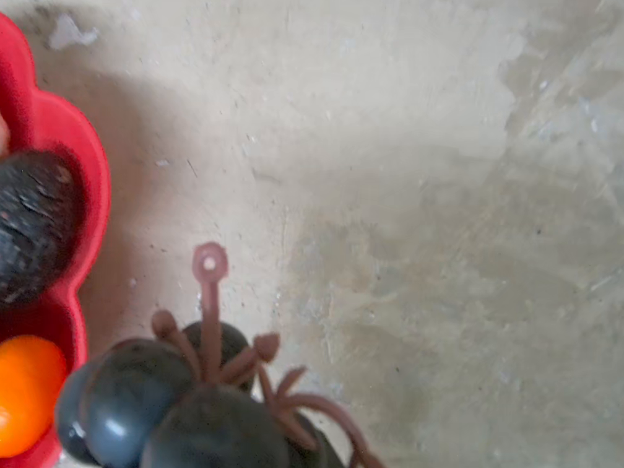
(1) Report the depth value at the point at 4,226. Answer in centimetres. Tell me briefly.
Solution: The depth of the point at 4,226 is 14.7 cm.
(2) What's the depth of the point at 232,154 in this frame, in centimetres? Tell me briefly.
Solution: The camera sees the point at 232,154 at a depth of 20.9 cm.
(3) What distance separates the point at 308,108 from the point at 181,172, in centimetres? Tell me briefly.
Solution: The point at 308,108 and the point at 181,172 are 7.1 cm apart.
